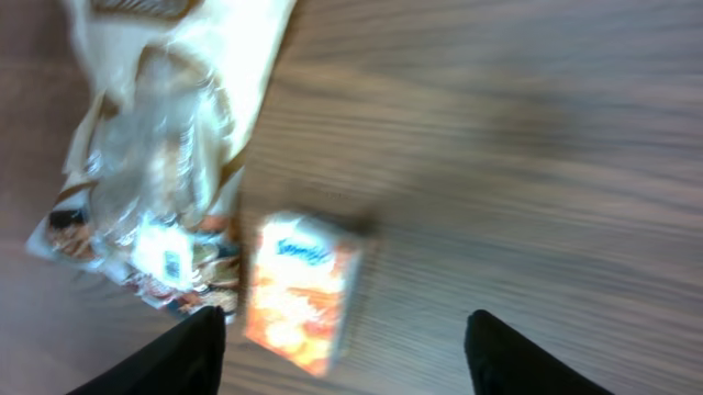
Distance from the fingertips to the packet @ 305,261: 7.8 cm.
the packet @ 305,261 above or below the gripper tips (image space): Above.
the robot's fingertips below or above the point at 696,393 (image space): Above.
